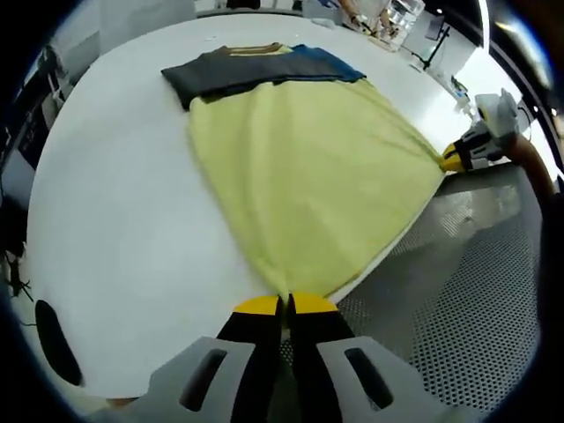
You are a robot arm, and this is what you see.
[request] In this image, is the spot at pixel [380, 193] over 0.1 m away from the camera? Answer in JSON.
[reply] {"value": true}
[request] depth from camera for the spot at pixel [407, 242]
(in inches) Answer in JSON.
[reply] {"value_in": 6.5}
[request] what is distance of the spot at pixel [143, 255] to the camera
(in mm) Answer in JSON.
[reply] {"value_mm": 110}
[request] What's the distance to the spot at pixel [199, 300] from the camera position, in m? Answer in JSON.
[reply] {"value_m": 0.109}
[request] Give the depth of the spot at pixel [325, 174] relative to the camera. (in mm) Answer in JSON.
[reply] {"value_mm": 170}
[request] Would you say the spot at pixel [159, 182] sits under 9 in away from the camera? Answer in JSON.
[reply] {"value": true}
